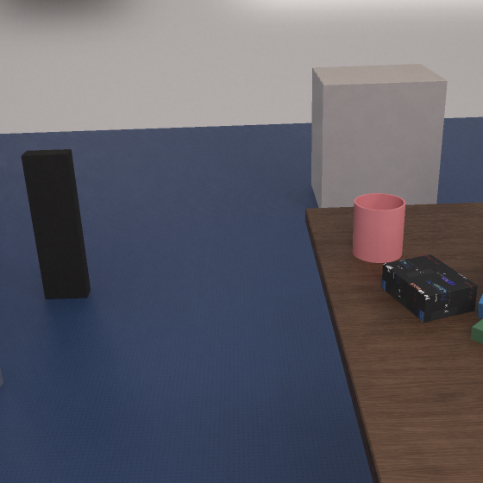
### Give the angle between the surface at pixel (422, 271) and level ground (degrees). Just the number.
0

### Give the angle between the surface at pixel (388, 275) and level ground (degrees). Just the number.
89

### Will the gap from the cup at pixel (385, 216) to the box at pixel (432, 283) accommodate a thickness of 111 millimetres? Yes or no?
no

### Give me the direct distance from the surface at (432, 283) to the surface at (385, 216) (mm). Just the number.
171

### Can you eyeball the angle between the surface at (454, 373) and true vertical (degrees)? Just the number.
90

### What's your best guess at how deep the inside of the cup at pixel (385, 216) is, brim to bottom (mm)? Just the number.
91

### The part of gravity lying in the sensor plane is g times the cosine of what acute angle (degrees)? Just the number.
24

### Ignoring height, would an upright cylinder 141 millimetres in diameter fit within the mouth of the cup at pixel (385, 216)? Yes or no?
no

